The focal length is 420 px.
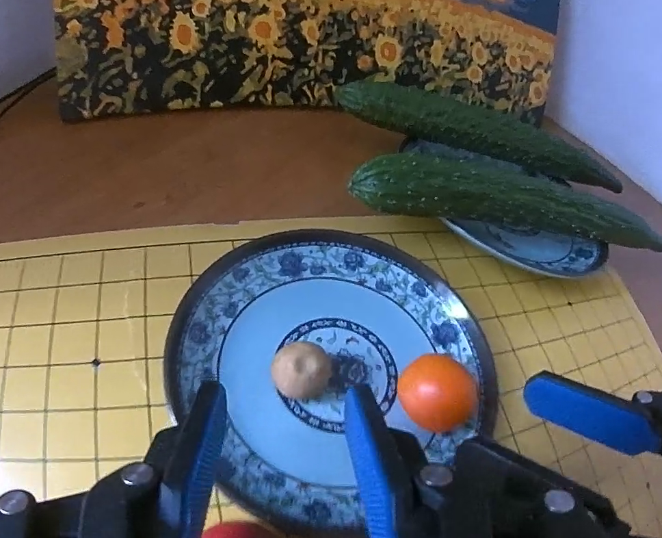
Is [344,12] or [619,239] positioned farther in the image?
[344,12]

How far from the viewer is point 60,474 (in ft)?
0.408

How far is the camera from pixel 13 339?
0.153 meters

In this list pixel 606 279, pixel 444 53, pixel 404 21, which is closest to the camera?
pixel 606 279

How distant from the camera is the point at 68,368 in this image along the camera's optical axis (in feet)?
0.503

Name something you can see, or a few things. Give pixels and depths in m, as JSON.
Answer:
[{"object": "small brown fruit", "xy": [301, 369], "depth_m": 0.154}, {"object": "yellow grid mat", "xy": [40, 339], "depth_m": 0.157}, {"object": "orange", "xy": [437, 391], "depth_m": 0.152}, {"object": "blue-patterned plate", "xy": [232, 312], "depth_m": 0.185}]

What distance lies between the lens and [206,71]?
28.9cm

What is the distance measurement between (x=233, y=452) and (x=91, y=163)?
216 mm

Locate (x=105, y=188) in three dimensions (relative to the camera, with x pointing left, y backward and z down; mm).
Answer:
(141, -233, -52)

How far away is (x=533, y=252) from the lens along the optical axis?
10.19 inches

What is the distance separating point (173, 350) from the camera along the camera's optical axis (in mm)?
156

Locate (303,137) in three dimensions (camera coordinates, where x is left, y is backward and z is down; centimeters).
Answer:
(1.9, -30.9, -10.1)

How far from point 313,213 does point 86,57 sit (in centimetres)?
21.4

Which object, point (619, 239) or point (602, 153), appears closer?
point (619, 239)

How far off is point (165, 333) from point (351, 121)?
9.54 inches

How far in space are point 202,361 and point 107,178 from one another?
15.3 cm

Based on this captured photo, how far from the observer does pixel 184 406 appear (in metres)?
0.145

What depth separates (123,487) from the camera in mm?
65
